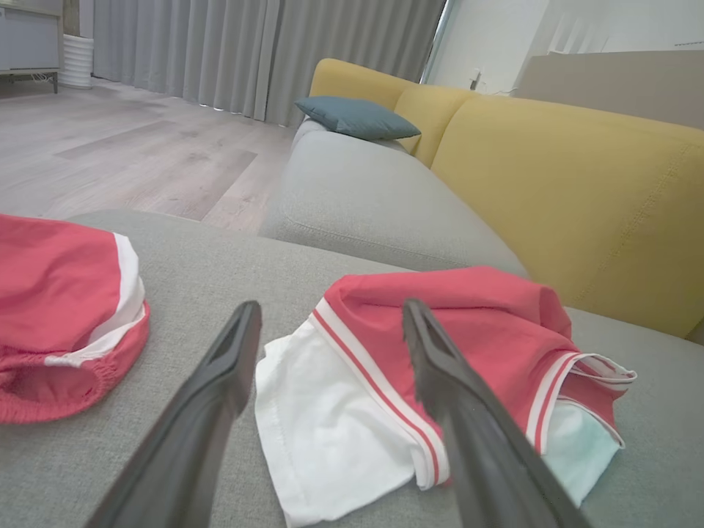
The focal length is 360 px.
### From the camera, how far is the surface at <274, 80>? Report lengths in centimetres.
341.6cm

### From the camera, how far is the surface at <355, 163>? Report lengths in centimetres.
108.7cm

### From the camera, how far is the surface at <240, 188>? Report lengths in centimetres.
168.7cm

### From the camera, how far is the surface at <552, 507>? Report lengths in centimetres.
5.6cm

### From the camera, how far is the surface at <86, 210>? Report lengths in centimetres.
111.6cm

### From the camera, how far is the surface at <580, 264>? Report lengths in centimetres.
70.7cm

